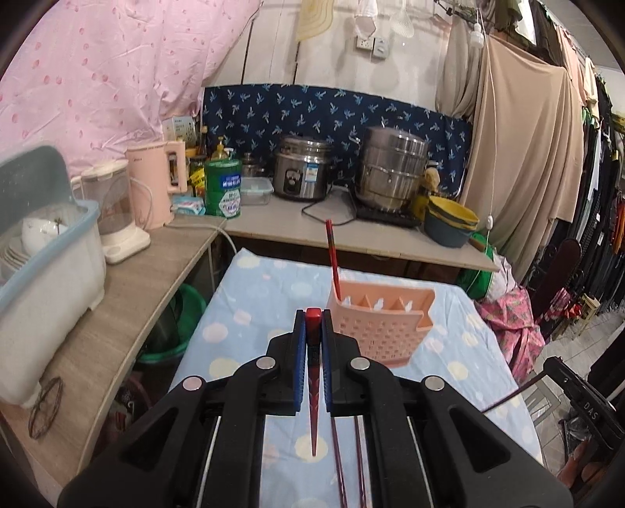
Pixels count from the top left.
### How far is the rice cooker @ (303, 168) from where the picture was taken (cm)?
90.1 cm or so.

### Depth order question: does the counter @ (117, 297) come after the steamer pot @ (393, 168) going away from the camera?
no

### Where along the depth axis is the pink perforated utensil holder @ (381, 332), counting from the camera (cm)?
Looks like 33.6 cm.

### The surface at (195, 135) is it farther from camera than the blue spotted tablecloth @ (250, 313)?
yes

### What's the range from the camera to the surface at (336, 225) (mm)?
Somewhere near 843 mm.

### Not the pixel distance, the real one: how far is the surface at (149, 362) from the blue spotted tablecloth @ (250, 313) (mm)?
Around 341 mm, point to point.

